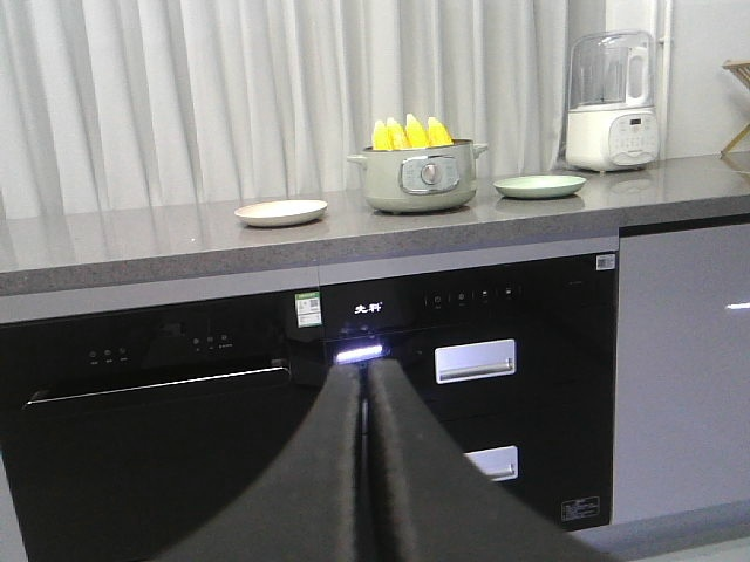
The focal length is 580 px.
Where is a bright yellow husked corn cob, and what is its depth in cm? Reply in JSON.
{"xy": [438, 135], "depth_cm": 129.9}
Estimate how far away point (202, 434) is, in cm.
109.3
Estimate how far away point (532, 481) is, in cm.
124.7
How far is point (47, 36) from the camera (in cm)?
147.7
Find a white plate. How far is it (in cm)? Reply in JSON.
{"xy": [264, 216], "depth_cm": 127.0}
